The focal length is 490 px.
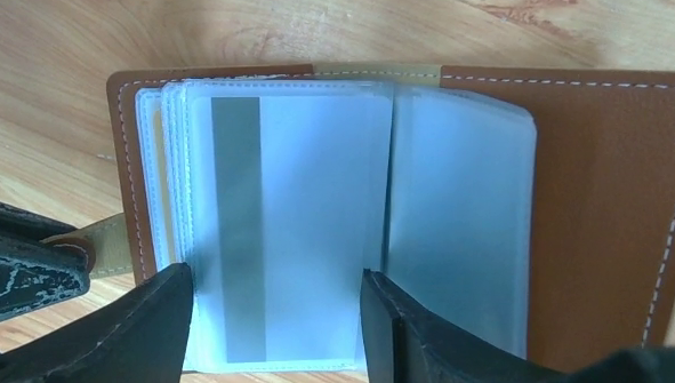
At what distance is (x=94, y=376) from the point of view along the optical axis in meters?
0.07

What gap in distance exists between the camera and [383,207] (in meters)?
0.14

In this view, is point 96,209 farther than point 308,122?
Yes

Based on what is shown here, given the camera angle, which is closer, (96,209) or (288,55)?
(288,55)

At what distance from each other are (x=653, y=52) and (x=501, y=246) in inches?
2.42

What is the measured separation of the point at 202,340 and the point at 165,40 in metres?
0.10

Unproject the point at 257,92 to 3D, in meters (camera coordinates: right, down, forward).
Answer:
(-0.021, -0.026, 0.130)

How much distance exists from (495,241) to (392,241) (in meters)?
0.03

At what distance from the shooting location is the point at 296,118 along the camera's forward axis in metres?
0.13

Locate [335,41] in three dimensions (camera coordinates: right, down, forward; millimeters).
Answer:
(-1, -44, 146)

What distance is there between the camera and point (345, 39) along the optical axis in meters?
0.14

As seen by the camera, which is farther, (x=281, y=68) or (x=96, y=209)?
(x=96, y=209)

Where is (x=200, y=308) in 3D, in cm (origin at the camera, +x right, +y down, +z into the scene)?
(-4.3, 3.6, 14.7)

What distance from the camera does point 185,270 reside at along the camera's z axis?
0.14 metres

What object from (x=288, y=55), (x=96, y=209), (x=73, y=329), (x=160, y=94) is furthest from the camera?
(x=96, y=209)

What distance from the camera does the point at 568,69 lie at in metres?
0.14

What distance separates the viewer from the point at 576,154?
13.4 centimetres

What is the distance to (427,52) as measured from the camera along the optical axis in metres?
0.14

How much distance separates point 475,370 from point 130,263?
113mm

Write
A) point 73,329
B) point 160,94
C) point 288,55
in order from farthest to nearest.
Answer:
point 288,55 > point 160,94 > point 73,329

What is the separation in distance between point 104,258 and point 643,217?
0.499 feet

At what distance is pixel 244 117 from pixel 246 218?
0.095 ft

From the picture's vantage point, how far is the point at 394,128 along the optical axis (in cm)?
13.4
